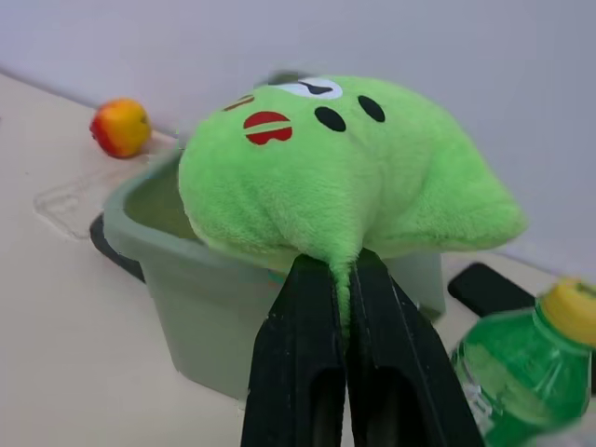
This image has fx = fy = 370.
Estimate depth: the surface at (x=348, y=34).

0.397 metres

Find the distance between the soft bright-green plush toy @ (x=336, y=177) and the camera.

0.092 metres

Estimate how far from the lens the surface at (x=497, y=286) is.

0.393 metres

Distance of the surface at (x=260, y=189) from the lens?

0.096 metres

Which has the larger distance to the camera, the surface at (x=373, y=86) or the surface at (x=79, y=113)?

the surface at (x=79, y=113)

Which has the larger depth value, the surface at (x=325, y=99) or the surface at (x=303, y=180)?

the surface at (x=325, y=99)

